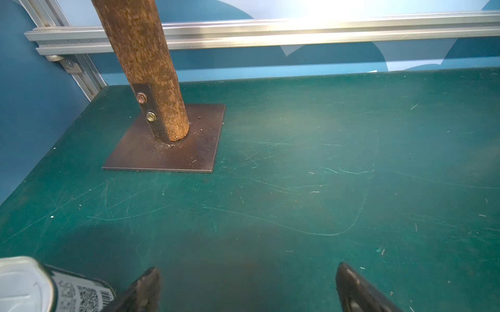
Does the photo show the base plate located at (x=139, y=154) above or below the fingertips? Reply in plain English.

In the photo, the base plate located at (x=139, y=154) is above the fingertips.

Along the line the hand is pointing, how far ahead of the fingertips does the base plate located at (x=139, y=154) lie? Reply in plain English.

The base plate is 0.155 m ahead.

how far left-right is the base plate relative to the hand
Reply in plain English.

0.143 m to the left, more or less.

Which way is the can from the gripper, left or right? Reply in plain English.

I'm going with left.

